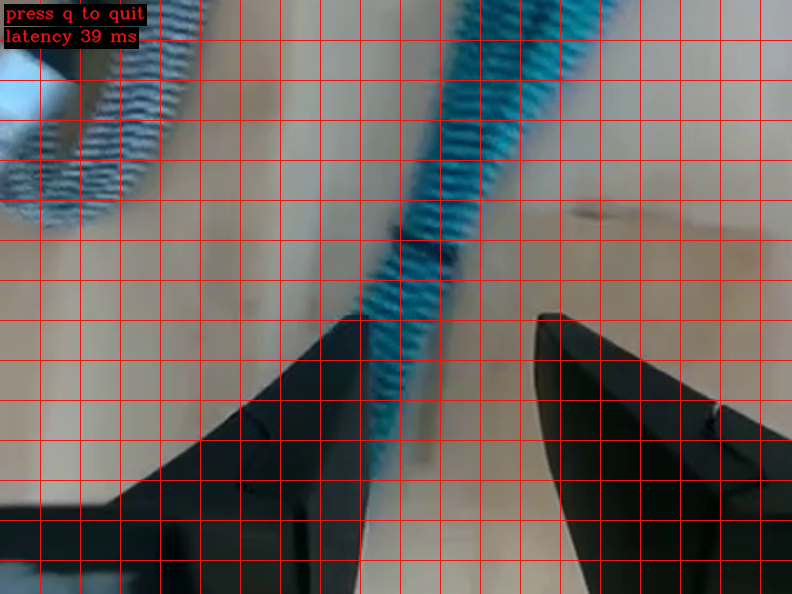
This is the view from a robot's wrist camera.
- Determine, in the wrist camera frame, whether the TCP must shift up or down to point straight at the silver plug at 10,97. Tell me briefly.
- Up from the camera's view.
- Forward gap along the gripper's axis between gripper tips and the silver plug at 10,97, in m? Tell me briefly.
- Around 0.033 meters forward.
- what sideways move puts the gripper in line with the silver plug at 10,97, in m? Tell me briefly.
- That's 0.079 meters to the left.
